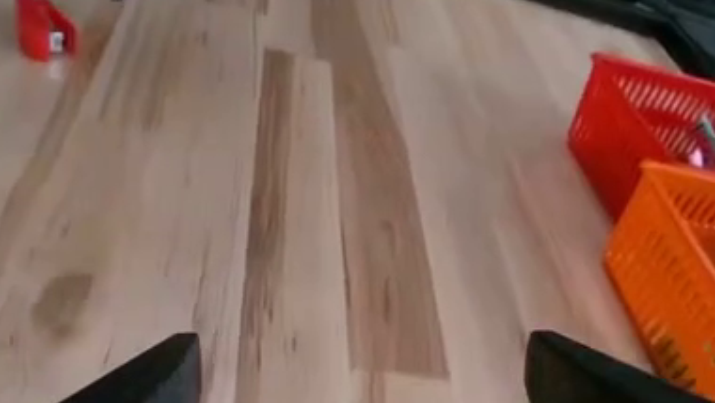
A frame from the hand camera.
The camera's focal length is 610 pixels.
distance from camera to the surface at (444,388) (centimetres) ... 24.4
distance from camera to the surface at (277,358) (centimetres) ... 22.7
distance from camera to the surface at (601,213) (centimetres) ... 38.2
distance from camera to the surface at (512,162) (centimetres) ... 39.2
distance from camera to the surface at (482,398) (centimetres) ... 24.6
